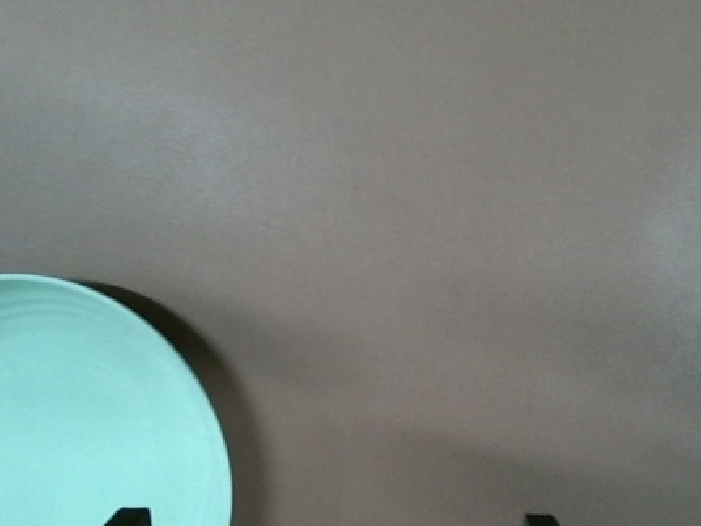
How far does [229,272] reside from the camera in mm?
309

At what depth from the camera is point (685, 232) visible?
0.920 feet

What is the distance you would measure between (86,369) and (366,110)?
187 millimetres

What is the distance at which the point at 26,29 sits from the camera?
0.318m

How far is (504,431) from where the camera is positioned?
0.295 meters

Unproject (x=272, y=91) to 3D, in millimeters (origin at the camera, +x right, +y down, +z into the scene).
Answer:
(-36, -80, 303)

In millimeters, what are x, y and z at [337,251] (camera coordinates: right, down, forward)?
(-6, -5, 302)

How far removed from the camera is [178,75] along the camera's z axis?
0.308 meters

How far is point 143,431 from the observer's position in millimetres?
312

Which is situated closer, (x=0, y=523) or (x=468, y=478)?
(x=468, y=478)

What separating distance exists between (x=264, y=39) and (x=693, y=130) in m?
0.200

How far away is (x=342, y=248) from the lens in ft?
0.989

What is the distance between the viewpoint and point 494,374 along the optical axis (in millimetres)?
294

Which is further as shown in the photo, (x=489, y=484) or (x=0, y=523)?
(x=0, y=523)

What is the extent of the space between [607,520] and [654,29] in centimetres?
22.8

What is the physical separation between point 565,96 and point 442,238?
3.33 inches

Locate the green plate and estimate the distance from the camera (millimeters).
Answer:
(18, 445), 323 millimeters
